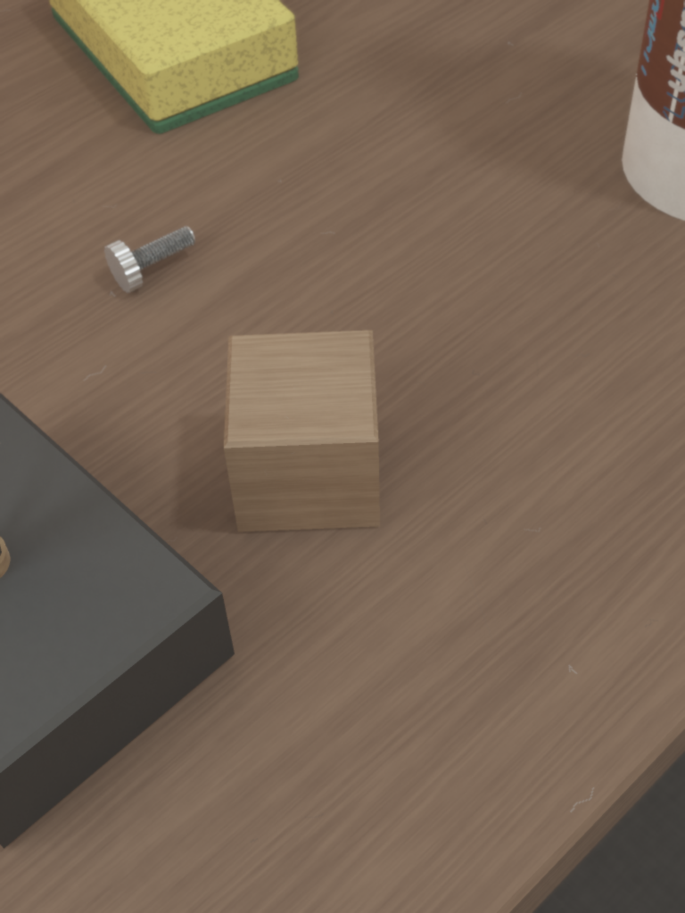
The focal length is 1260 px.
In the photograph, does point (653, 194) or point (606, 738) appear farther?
point (653, 194)

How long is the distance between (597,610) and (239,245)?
20.6 centimetres

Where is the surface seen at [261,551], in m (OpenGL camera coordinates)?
(-0.026, -0.030, -0.403)

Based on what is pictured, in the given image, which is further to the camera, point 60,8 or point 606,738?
point 60,8

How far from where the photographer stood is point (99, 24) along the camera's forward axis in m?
0.536

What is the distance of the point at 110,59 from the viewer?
0.545 m

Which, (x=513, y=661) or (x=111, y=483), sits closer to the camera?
(x=513, y=661)

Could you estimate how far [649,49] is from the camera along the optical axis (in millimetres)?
463

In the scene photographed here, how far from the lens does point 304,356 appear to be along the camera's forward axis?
0.393 m

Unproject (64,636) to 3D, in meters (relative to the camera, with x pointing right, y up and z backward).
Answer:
(-0.075, -0.049, -0.342)

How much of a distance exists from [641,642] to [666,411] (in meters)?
0.093

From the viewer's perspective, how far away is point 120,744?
0.358m

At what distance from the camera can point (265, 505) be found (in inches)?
15.56

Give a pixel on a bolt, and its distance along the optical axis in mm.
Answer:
(144, 257), 473 mm

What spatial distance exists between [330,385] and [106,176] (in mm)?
191

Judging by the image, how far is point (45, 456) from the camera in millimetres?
381

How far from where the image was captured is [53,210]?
50.9cm

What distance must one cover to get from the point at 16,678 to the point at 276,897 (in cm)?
9.0
